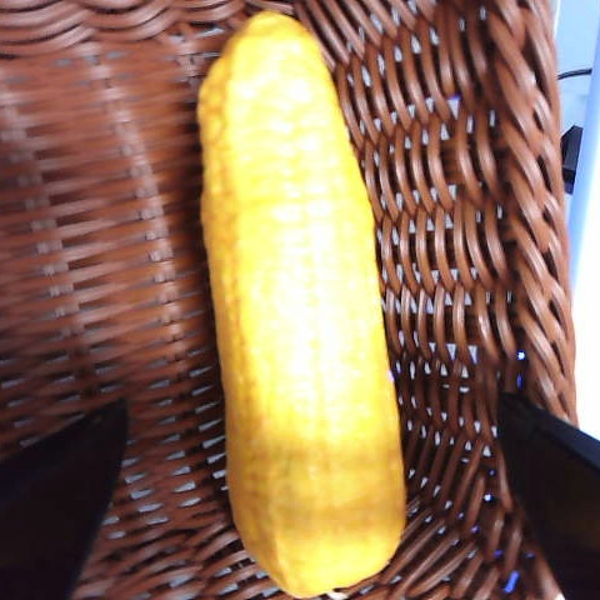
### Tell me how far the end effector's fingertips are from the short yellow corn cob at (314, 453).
Approx. 0.9 cm.

